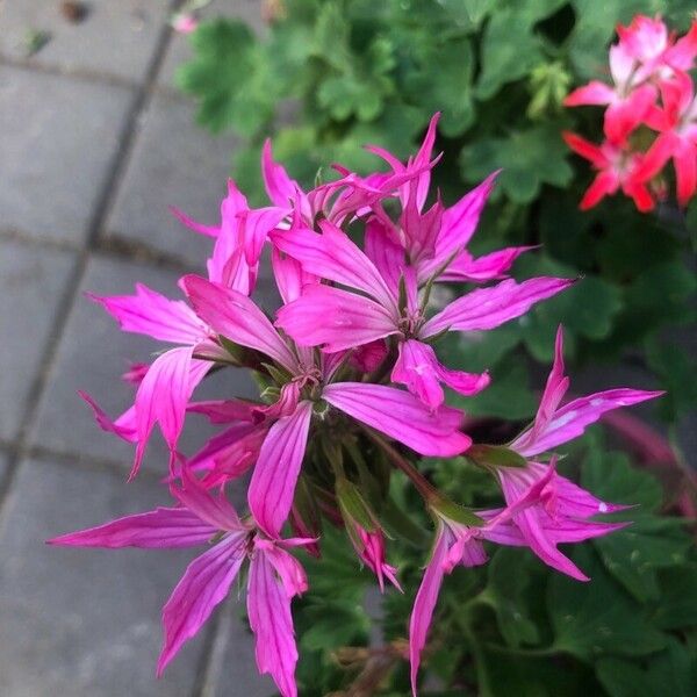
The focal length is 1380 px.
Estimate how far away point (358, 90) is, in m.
0.385
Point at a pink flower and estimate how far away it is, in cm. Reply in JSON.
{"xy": [386, 311], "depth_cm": 21.2}
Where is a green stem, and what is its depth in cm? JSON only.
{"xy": [404, 466], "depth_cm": 22.2}
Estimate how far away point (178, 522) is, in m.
0.212
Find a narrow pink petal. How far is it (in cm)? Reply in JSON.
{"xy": [144, 531], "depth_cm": 20.9}
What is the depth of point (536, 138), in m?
0.361
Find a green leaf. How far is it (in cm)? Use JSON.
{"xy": [644, 527], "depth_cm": 29.9}
